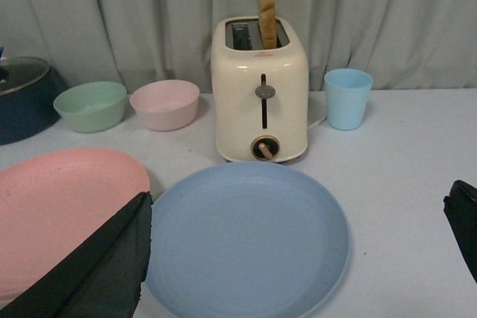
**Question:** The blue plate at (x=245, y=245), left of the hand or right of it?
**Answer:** Left.

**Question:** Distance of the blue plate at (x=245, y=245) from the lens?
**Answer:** Approx. 15.8 inches.

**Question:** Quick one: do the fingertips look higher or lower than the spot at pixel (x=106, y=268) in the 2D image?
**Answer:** Higher.

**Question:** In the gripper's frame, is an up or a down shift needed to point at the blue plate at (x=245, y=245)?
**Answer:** Down.

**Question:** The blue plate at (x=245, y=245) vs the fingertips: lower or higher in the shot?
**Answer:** Lower.

